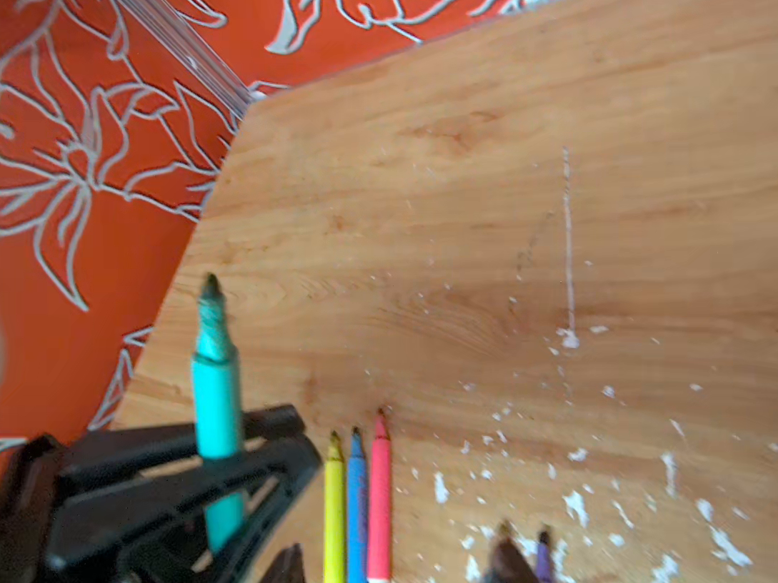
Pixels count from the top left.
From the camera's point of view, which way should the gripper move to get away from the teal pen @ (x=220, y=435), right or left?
right

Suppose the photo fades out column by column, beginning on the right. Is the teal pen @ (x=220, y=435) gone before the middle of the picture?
no

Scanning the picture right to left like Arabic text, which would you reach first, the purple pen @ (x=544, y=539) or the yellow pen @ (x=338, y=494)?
the purple pen

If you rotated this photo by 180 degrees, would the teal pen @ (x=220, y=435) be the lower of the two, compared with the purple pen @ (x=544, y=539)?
yes

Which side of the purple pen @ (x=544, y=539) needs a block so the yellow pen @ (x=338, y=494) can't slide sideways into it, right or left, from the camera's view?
left

